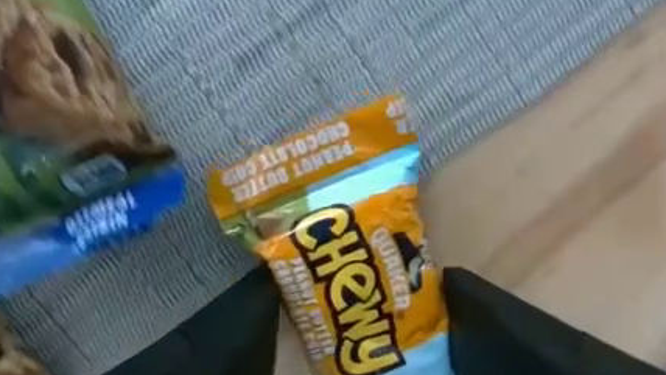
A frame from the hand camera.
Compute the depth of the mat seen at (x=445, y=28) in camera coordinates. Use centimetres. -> 10.9 centimetres
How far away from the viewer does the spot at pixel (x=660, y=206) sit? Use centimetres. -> 11.8 centimetres
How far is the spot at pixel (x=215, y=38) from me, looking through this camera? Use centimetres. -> 10.4 centimetres
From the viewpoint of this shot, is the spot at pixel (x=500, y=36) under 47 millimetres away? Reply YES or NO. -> NO
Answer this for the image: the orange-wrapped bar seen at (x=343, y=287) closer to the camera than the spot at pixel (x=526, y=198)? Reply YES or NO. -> YES
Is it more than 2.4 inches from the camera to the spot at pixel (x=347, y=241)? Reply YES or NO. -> YES
